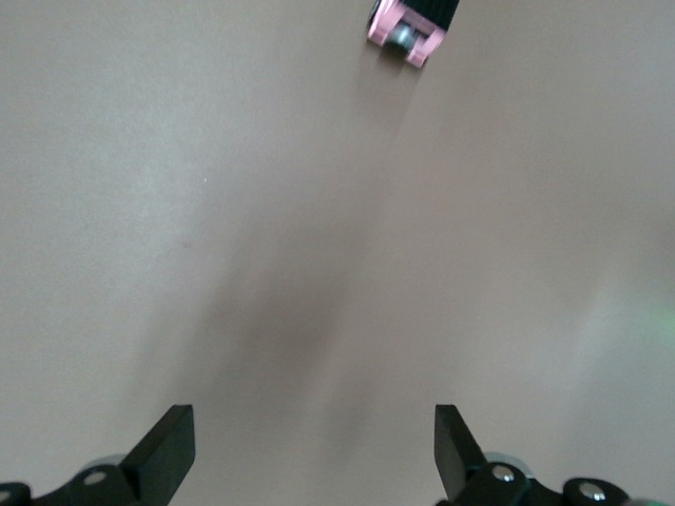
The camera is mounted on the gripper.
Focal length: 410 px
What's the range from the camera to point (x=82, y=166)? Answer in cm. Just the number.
26.9
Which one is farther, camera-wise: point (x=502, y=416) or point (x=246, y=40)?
point (x=502, y=416)
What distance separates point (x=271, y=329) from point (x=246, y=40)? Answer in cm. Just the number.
21.4
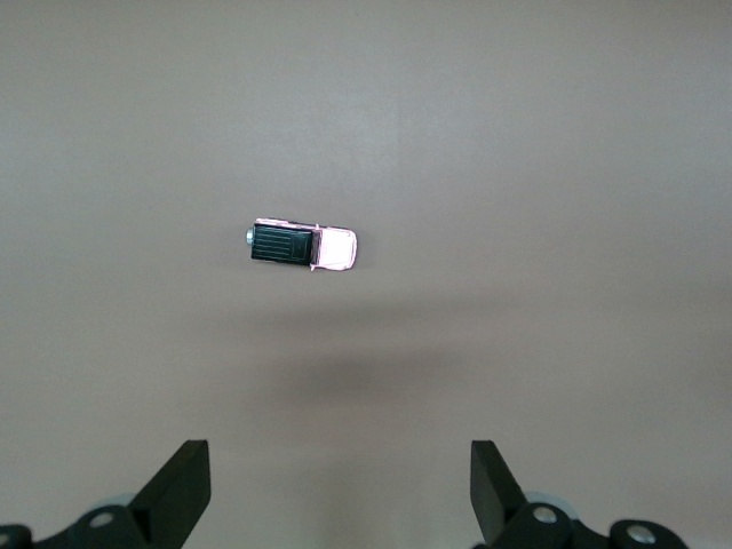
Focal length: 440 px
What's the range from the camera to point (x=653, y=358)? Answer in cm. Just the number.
59.8
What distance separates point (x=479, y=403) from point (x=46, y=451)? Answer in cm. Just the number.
60.2
